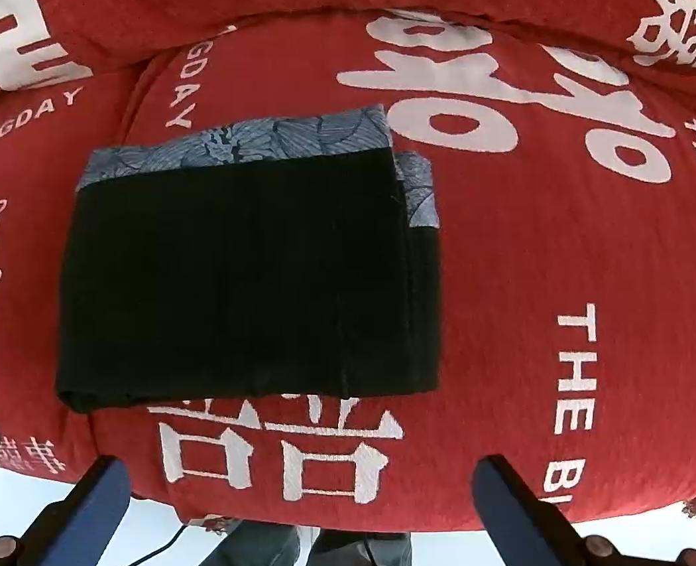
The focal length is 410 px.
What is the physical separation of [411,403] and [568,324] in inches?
6.04

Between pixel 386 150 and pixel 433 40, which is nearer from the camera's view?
pixel 386 150

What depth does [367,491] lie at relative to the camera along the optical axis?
31.4 centimetres

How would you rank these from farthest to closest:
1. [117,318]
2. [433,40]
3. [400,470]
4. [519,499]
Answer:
[433,40] > [400,470] > [117,318] > [519,499]

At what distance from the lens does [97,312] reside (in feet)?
0.857

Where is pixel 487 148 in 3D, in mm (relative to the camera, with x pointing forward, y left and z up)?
(349, -130, 127)

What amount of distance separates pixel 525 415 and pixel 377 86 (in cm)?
33.1

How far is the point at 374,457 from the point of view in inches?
12.21

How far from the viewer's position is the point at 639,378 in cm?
30.5

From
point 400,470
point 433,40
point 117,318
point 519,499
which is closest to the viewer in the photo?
point 519,499

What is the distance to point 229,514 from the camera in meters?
0.338

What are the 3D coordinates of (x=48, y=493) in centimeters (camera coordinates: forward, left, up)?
(76.7, 80.4, -54.4)

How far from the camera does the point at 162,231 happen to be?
269 millimetres

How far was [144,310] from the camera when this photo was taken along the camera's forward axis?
0.259 metres

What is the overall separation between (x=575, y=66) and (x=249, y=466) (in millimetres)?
550

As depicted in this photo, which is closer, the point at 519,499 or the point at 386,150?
the point at 519,499

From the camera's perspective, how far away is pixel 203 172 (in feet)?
0.916

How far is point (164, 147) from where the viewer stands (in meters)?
0.279

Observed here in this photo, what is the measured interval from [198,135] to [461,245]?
0.735ft

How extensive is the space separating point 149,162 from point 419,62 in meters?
0.284

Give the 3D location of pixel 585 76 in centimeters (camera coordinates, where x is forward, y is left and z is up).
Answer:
(37.7, -28.4, 25.2)

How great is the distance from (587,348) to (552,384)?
4.7 centimetres
